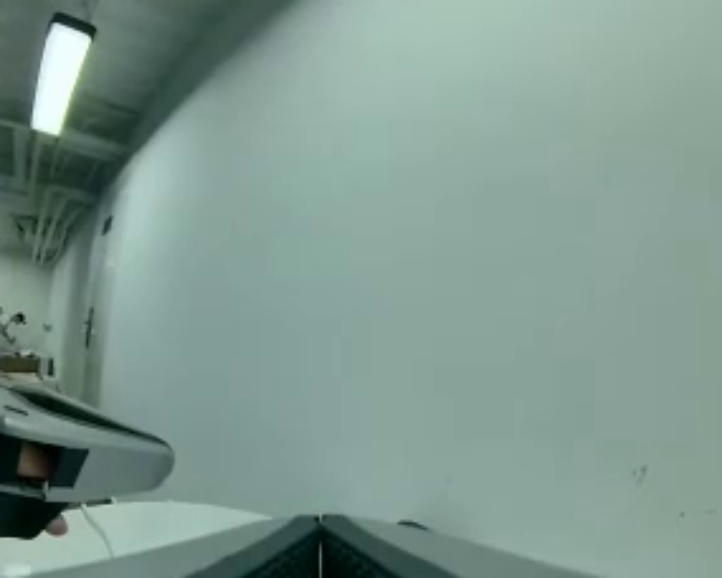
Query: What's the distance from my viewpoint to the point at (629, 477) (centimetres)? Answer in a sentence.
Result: Relative to the camera, the point at (629, 477) sits at a depth of 36.4 cm.
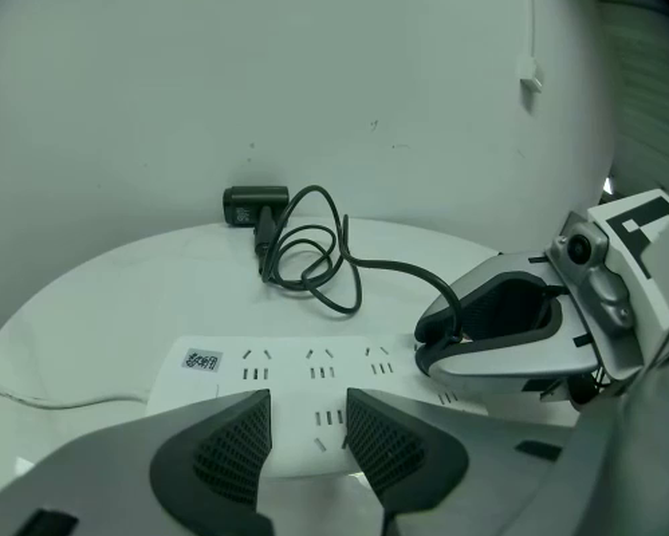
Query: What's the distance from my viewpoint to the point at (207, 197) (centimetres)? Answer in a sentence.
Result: Relative to the camera, the point at (207, 197) sits at a depth of 34.8 cm.
